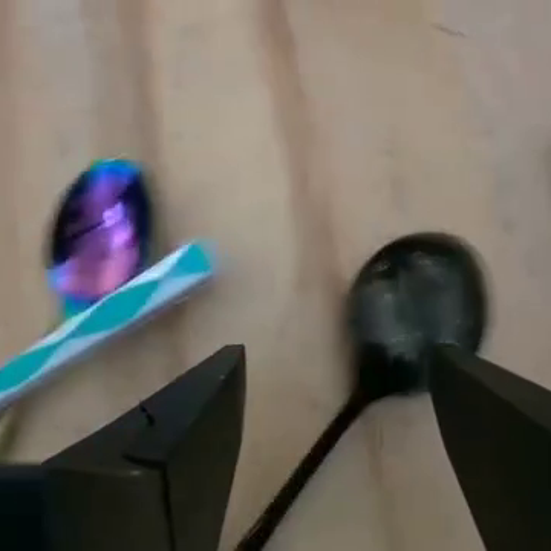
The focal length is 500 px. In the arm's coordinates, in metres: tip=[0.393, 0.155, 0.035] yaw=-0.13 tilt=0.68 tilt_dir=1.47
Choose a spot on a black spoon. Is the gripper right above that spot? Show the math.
Black spoon: pixel (410, 312)
Spot straight below the gripper: (328, 379)
Offset right in the image ≈ 0.023 m
Offset up in the image ≈ 0.017 m
Image right, in the arm's axes = (cos(yaw), sin(yaw)) = (cos(-0.13), sin(-0.13)) = (0.992, -0.130)
Image up, in the arm's axes = (-sin(yaw), cos(yaw)) = (0.130, 0.992)
Move = offset right × image right + offset up × image up = 0.023 × (0.992, -0.130) + 0.017 × (0.130, 0.992) = (0.025, 0.014) m
New position = tip + move = (0.393, 0.155) + (0.025, 0.014) = (0.418, 0.169) m
Length of the move = √(0.025² + 0.014²) = 0.029 m
Lined up (within 0.02 m)? 0.029 ≥ 0.02, so no
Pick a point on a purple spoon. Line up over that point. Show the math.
Purple spoon: pixel (100, 230)
Spot straight below the gripper: (328, 379)
Offset right in the image ≈ -0.062 m
Offset up in the image ≈ 0.037 m
Image right, in the arm's axes = (cos(yaw), sin(yaw)) = (cos(-0.13), sin(-0.13)) = (0.992, -0.130)
Image up, in the arm's axes = (-sin(yaw), cos(yaw)) = (0.130, 0.992)
Move = offset right × image right + offset up × image up = -0.062 × (0.992, -0.130) + 0.037 × (0.130, 0.992) = (-0.057, 0.045) m
New position = tip + move = (0.393, 0.155) + (-0.057, 0.045) = (0.336, 0.200) m
Length of the move = √((-0.057)² + 0.045²) = 0.073 m
Lined up already (within 0.02 m)? 0.073 ≥ 0.02, so no
